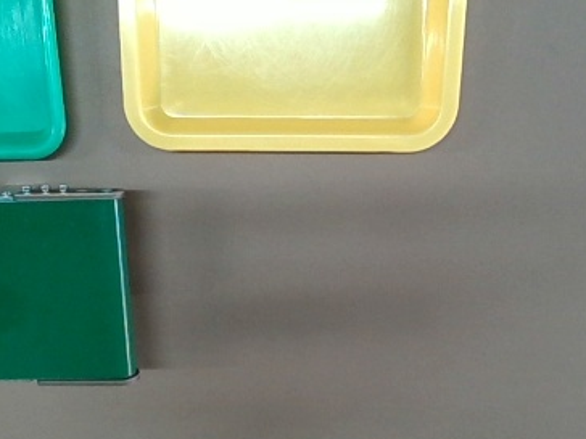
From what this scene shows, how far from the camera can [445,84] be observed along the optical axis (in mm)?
500

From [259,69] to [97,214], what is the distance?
176 millimetres

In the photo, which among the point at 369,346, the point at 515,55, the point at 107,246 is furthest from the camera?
the point at 369,346

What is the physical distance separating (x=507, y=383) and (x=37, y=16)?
52.1 centimetres

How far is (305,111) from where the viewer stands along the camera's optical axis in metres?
0.526

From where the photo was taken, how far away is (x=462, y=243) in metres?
0.550

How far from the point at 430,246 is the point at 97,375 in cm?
30.5

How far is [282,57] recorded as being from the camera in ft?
1.694

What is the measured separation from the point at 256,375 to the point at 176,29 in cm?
31.2

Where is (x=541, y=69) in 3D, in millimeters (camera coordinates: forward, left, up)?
(521, -202, 121)

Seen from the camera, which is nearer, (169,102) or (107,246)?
(107,246)

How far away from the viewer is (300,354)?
57.0 cm

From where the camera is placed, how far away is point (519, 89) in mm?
524

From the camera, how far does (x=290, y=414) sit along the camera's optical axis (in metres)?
0.583

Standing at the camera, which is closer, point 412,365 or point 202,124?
point 202,124

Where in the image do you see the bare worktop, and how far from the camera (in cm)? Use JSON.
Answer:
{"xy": [525, 322], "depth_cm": 56.6}

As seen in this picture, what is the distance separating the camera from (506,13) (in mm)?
511

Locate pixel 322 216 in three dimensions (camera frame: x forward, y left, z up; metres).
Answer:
(0.544, -0.025, 0.002)
